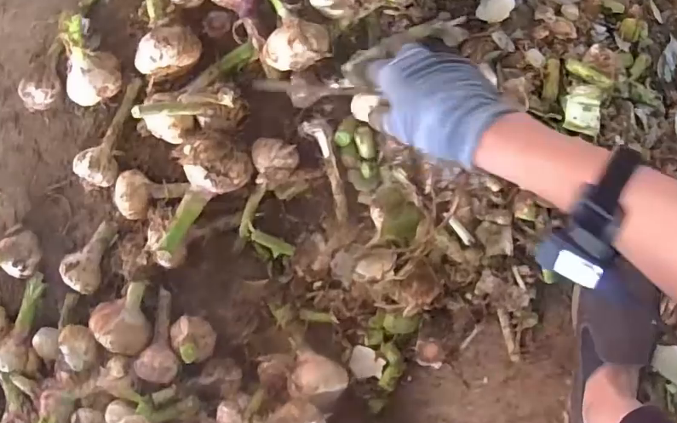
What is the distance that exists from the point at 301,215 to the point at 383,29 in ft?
0.678

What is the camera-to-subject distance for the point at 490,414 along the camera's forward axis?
20.53 inches

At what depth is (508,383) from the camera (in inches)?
20.67

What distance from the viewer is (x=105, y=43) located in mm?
539

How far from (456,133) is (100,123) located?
1.280 ft

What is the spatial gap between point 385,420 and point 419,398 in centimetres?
4.4

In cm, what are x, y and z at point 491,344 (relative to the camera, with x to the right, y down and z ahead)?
(15.9, 13.6, 51.6)

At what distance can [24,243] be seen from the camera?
0.533m

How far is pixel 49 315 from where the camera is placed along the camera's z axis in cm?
55.6

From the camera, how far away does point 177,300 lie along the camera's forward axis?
0.538 m

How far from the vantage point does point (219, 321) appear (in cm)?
53.6

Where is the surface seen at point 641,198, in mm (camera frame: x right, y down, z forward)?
(191, -14, 292)

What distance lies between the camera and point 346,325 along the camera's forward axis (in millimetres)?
520

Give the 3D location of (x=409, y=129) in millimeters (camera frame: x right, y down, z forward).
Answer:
(54, -64, 397)

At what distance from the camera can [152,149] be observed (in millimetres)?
540
